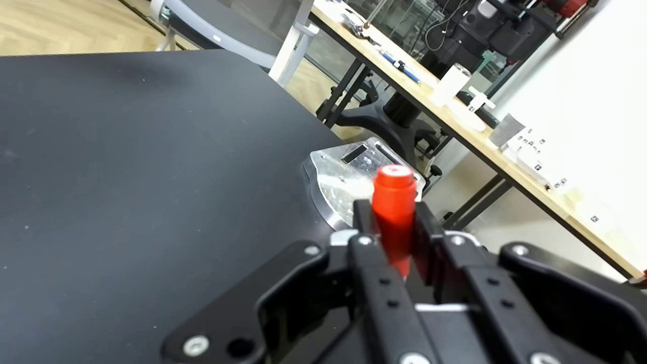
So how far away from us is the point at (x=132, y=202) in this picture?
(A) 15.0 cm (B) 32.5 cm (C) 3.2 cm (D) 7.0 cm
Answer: (B) 32.5 cm
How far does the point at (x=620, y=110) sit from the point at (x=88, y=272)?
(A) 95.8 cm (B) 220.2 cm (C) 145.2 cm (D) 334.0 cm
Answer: (B) 220.2 cm
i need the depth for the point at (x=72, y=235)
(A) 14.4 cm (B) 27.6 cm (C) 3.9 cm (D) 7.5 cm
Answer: (B) 27.6 cm
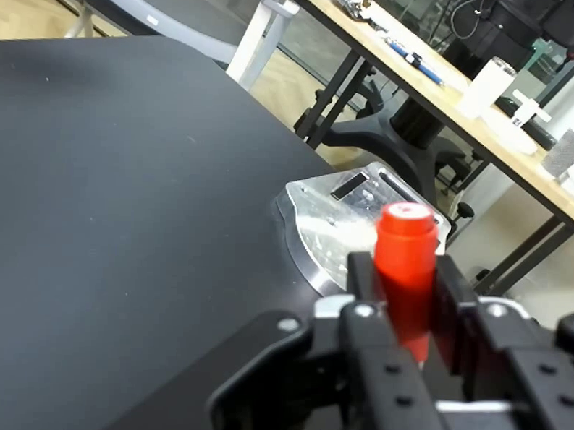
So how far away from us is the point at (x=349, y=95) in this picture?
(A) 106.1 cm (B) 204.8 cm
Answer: (B) 204.8 cm
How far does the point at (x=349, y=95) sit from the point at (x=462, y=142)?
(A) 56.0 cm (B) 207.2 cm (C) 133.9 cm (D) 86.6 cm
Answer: (C) 133.9 cm
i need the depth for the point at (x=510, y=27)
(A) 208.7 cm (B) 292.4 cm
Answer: (A) 208.7 cm
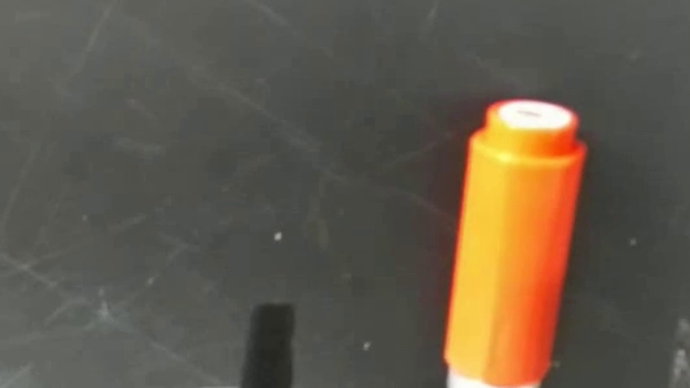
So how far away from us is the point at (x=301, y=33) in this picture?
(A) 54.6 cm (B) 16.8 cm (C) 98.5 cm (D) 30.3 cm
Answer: (B) 16.8 cm
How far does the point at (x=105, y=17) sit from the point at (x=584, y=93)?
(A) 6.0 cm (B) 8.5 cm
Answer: (B) 8.5 cm
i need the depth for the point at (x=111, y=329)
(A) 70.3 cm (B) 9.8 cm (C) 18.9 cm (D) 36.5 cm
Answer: (C) 18.9 cm
